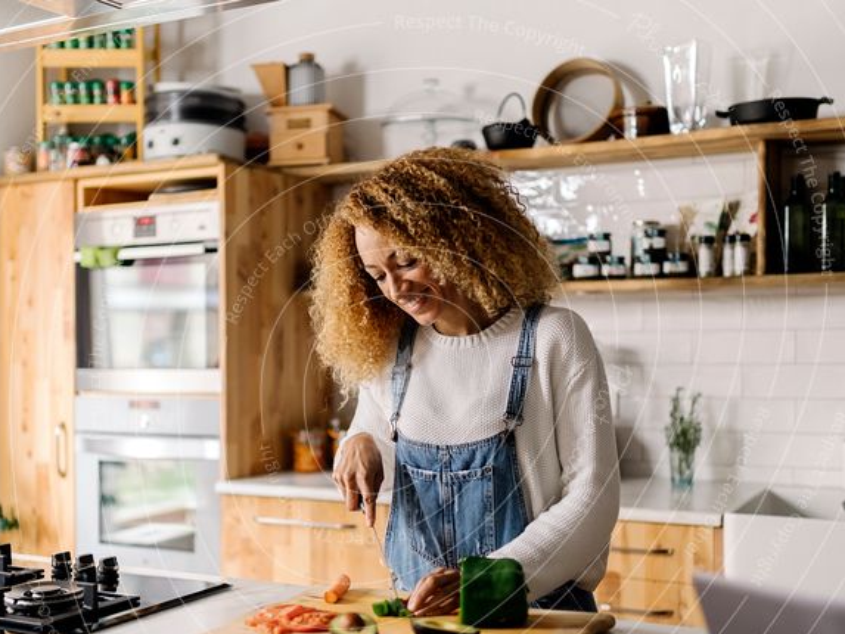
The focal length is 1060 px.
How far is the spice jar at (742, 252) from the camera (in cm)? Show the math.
Edges: (743, 232), (743, 276)
Actual span ≈ 11.9 cm
Span in the image = 276 − 232 = 44 px
Depth = focal length × actual span / span in the image = 1060 × 11.9 / 44 = 286.7 cm
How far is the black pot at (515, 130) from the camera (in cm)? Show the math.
Edges: (509, 92), (509, 150)
Actual span ≈ 17.3 cm
Span in the image = 150 − 92 = 58 px
Depth = focal length × actual span / span in the image = 1060 × 17.3 / 58 = 316.2 cm
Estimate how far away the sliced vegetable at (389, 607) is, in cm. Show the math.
Edges: (372, 611), (410, 611)
Actual span ≈ 4.9 cm
Span in the image = 410 − 372 = 38 px
Depth = focal length × actual span / span in the image = 1060 × 4.9 / 38 = 136.7 cm
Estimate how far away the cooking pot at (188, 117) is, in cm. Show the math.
Edges: (145, 121), (246, 121)
Actual span ≈ 32.7 cm
Span in the image = 246 − 145 = 101 px
Depth = focal length × actual span / span in the image = 1060 × 32.7 / 101 = 343.2 cm
